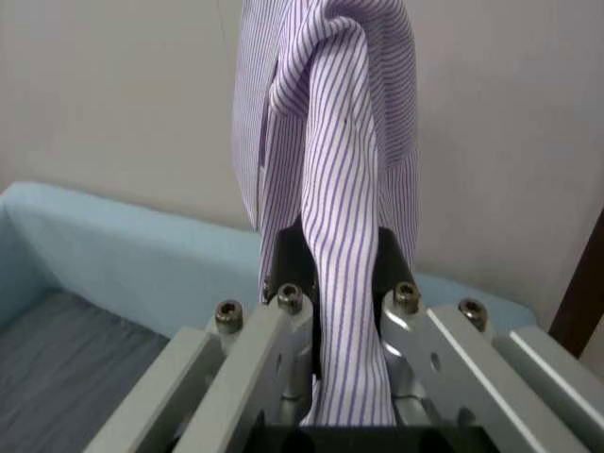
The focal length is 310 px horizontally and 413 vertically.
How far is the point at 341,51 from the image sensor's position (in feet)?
0.395

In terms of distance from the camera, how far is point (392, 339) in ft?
0.314

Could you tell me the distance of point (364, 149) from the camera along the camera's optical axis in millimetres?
117

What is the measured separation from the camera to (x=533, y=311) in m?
0.616

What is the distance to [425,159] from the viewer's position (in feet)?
1.912

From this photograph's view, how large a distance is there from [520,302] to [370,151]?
0.687 metres

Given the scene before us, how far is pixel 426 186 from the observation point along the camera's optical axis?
23.94 inches

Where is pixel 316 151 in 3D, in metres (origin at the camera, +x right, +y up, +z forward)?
(0.007, 0.022, 0.118)

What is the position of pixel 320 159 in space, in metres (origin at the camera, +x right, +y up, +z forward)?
(0.008, 0.020, 0.117)

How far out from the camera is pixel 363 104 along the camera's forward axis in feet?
0.393

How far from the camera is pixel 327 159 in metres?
0.115

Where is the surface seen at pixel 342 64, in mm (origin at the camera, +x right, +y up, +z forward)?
(17, 48, 120)

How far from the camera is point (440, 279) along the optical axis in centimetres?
66.7
